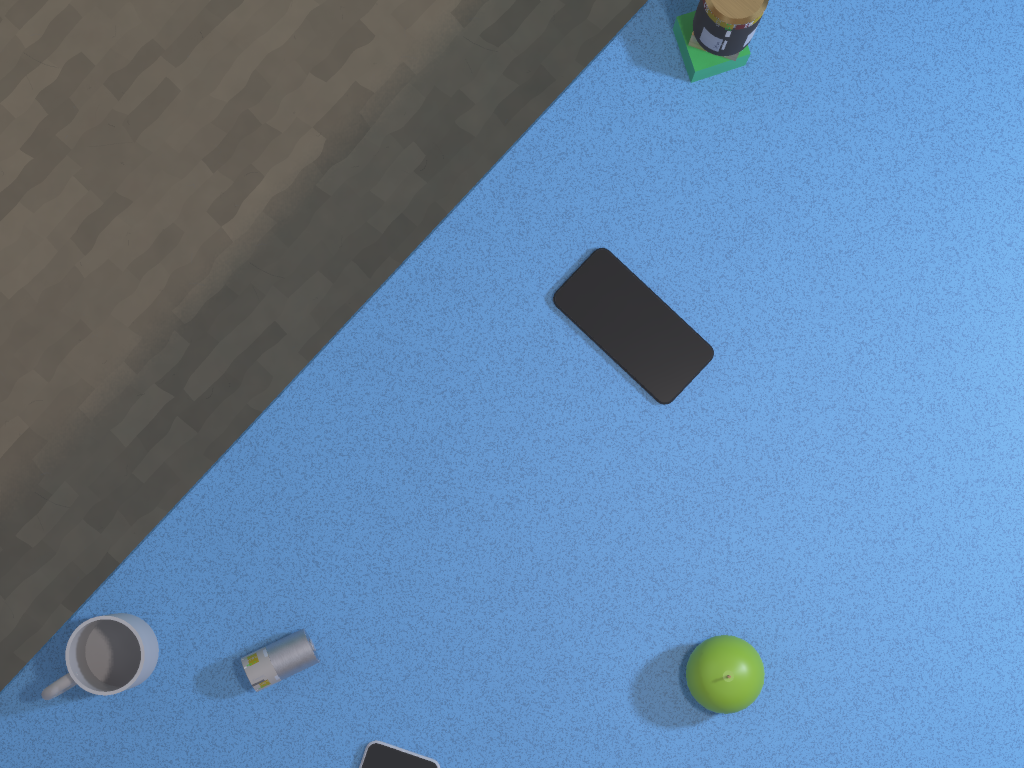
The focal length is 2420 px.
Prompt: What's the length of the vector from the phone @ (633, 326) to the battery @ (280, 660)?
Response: About 0.4 m

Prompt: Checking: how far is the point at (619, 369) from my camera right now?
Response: About 2.2 m

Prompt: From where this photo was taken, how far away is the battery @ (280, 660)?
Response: About 2.1 m

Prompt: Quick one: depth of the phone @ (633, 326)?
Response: About 2.1 m

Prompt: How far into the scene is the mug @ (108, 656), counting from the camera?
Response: About 2.1 m

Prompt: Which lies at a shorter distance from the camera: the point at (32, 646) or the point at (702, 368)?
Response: The point at (702, 368)

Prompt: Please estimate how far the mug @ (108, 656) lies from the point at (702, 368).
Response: About 0.6 m

